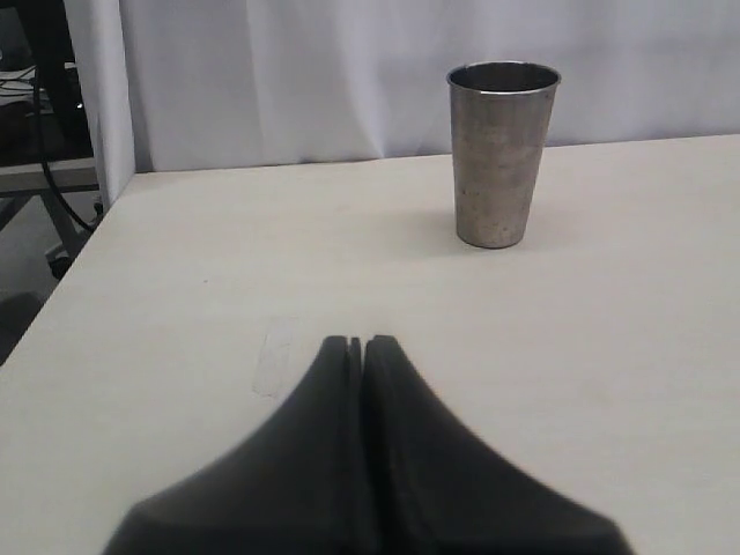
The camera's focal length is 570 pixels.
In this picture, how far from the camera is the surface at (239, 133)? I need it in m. around 0.664 meters
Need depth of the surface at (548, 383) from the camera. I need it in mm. around 363 millimeters
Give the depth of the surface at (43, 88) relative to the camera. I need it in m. around 0.863 meters
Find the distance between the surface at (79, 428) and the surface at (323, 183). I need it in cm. around 36.2 centimeters
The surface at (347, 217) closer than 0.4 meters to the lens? nope
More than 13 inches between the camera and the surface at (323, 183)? yep
